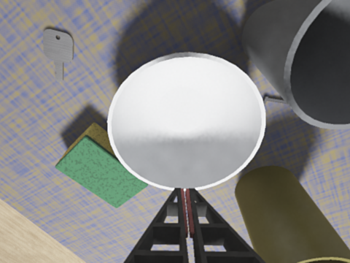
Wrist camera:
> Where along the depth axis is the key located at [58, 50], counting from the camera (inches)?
~7.7 in.
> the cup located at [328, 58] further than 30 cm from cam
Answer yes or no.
No.
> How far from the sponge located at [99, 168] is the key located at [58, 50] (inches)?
~4.8 in.
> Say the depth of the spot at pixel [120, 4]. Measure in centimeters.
~18.1 cm.
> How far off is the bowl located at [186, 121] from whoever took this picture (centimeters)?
~23.4 cm.
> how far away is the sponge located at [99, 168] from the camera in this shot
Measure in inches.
~8.9 in.
